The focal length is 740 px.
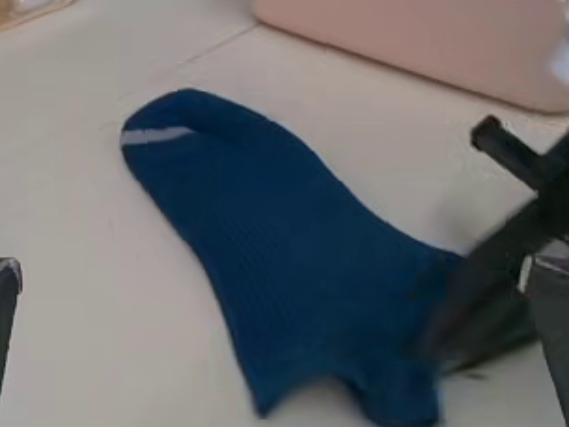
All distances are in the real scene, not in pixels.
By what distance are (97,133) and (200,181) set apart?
6.9cm

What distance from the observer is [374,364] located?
0.818 ft

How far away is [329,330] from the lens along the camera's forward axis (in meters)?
0.261

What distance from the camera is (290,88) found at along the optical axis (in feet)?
1.357

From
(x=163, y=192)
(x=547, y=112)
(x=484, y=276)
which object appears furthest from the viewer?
(x=547, y=112)

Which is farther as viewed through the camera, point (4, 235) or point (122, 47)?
point (122, 47)

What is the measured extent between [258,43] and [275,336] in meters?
0.252

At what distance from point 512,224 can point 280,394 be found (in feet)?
0.303

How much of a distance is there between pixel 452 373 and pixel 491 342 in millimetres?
16

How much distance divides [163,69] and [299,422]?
254 millimetres

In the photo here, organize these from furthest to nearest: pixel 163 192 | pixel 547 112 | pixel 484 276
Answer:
pixel 547 112
pixel 163 192
pixel 484 276

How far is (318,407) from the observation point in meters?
0.235

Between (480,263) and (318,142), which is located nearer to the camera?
(480,263)

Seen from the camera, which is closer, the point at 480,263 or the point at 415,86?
the point at 480,263

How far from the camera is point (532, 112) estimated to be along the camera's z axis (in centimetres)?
41.6

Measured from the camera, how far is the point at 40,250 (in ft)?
0.935

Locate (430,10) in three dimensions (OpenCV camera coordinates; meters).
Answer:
(0.077, -0.109, 0.407)

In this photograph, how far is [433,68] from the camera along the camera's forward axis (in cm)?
42.4

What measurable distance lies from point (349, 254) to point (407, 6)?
0.181 meters

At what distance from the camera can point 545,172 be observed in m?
0.250

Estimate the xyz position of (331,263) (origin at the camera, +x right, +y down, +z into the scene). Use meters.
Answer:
(0.017, 0.019, 0.286)

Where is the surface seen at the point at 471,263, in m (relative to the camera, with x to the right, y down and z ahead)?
(0.060, 0.016, 0.249)

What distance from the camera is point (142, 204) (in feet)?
1.038
